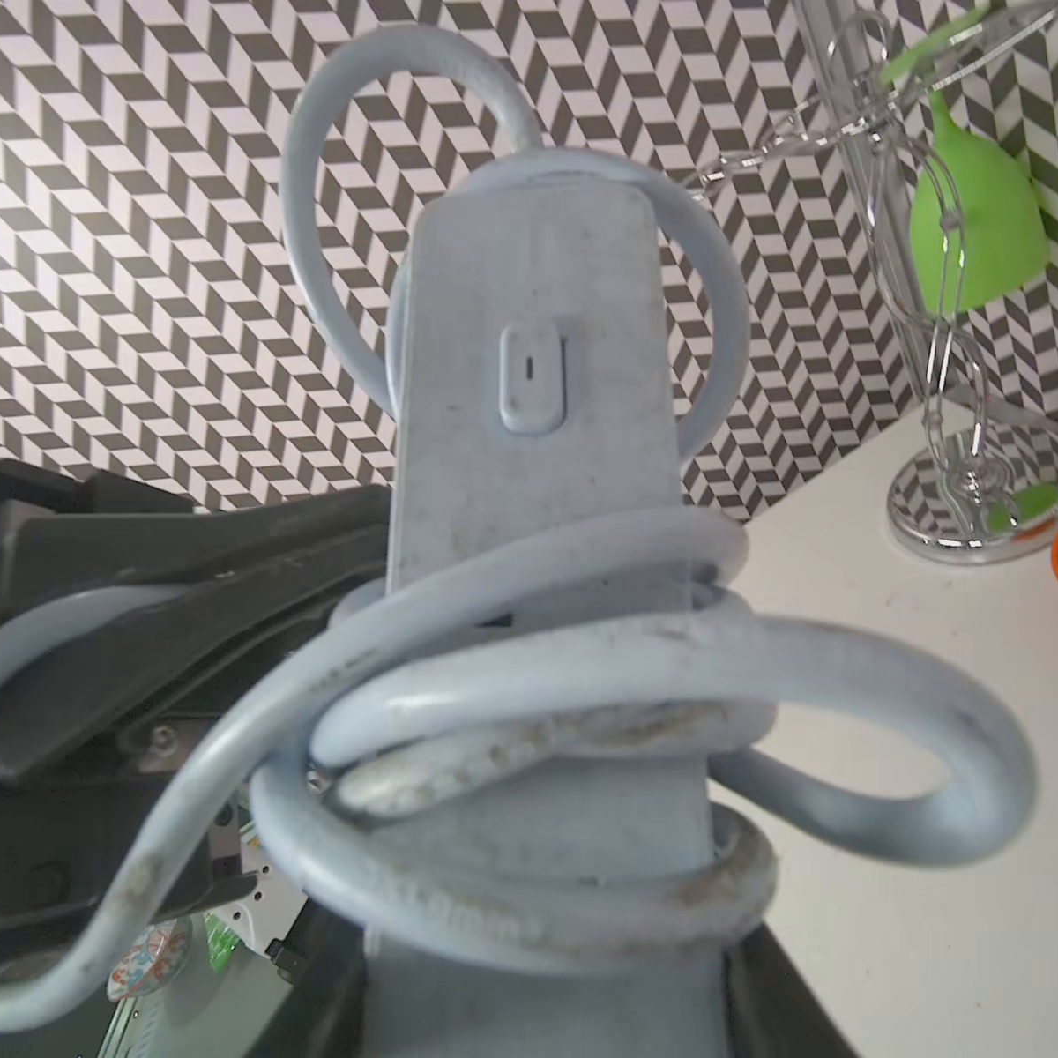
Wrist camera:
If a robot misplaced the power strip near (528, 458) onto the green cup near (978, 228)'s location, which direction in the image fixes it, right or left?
Left

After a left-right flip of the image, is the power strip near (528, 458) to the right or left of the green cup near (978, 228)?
Right

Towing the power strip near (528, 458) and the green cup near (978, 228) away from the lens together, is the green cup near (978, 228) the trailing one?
No

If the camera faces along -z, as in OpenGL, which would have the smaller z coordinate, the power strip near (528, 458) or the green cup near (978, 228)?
The green cup

